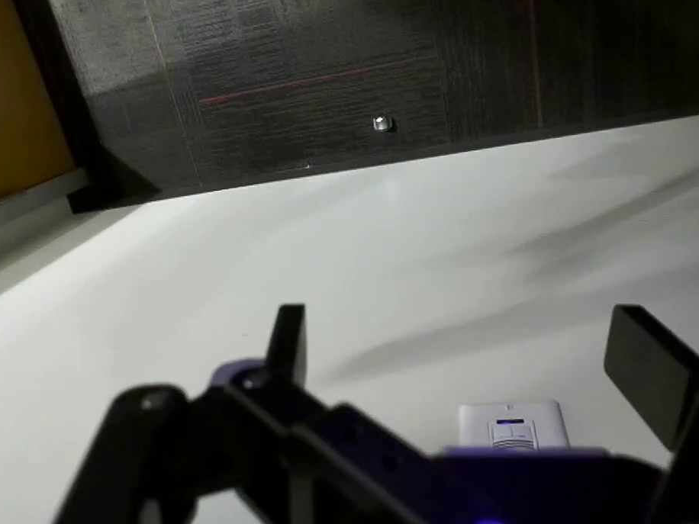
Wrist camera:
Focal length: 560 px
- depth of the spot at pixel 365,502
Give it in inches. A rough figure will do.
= 3
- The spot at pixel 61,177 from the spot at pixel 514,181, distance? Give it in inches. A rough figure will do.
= 45
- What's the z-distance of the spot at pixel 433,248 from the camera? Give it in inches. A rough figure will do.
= 30
